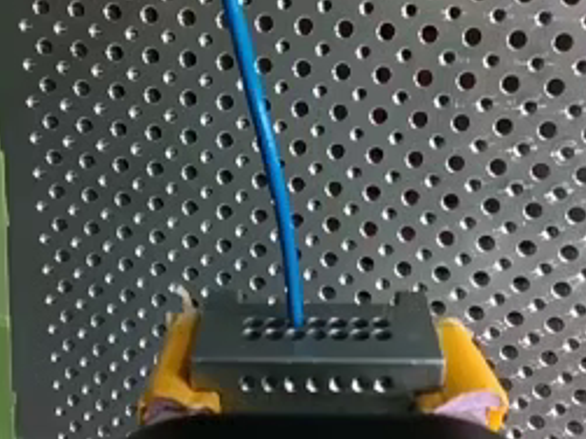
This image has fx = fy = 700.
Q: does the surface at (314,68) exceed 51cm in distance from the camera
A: no
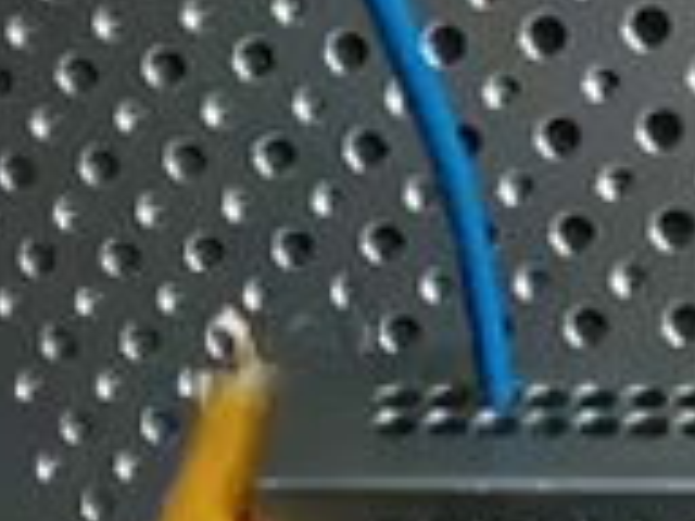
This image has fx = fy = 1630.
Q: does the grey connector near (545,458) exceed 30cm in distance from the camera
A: no
